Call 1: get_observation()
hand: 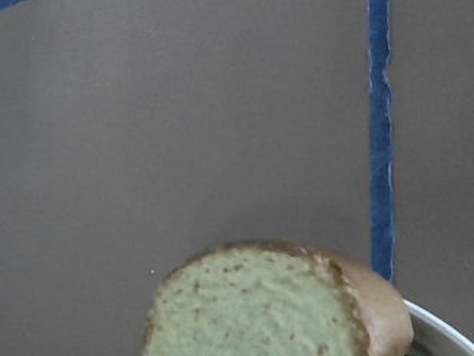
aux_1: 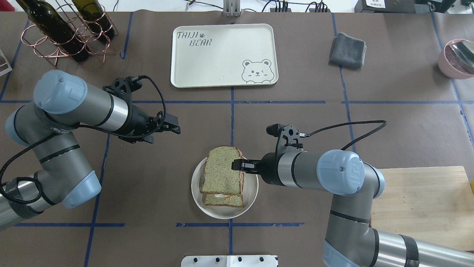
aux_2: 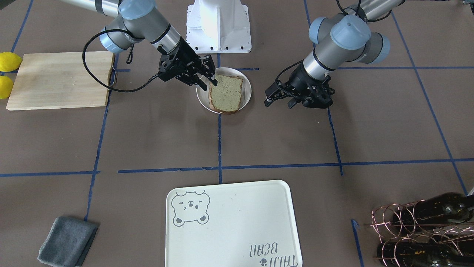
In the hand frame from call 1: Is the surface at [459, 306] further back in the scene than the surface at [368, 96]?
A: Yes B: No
B: No
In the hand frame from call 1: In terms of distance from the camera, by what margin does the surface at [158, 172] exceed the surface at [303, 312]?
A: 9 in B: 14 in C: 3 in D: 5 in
D: 5 in
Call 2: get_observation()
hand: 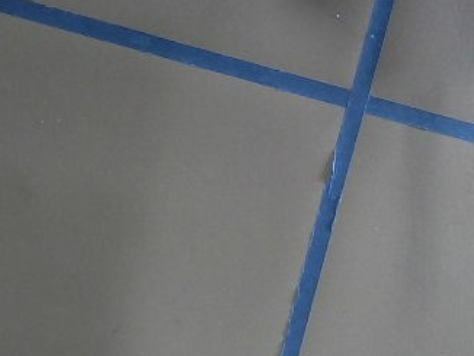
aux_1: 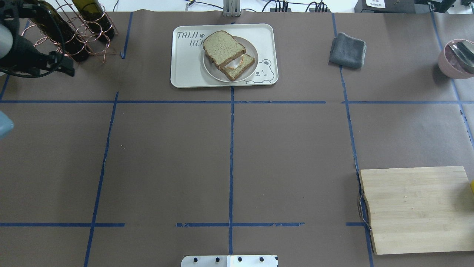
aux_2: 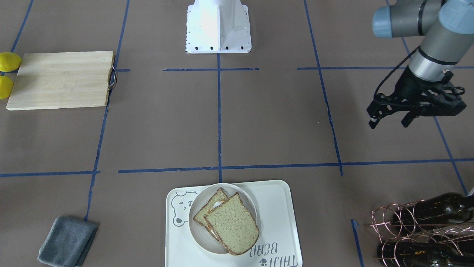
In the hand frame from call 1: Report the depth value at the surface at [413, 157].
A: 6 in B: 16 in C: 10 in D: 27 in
C: 10 in
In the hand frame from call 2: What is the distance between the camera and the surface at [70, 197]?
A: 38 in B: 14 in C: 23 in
B: 14 in
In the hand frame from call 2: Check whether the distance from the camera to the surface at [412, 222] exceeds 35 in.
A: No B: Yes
A: No
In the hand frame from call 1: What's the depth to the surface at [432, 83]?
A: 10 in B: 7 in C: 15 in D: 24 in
A: 10 in
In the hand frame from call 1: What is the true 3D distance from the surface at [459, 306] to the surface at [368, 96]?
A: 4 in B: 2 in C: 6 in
A: 4 in
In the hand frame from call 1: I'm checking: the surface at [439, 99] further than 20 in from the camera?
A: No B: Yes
A: No
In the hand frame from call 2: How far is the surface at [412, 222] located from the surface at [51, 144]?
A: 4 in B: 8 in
B: 8 in
